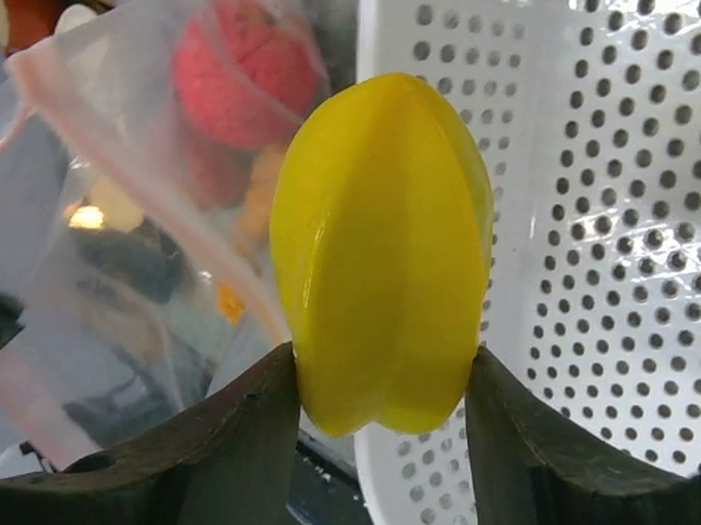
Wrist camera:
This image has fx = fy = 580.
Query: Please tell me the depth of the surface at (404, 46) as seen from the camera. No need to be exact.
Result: ~20 cm
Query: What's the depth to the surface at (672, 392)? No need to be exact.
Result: ~23 cm
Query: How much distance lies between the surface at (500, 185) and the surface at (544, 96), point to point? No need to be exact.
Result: ~4 cm
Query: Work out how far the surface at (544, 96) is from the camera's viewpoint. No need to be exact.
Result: ~24 cm
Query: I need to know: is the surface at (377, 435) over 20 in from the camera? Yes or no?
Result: no
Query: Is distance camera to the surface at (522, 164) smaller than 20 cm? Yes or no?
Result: no
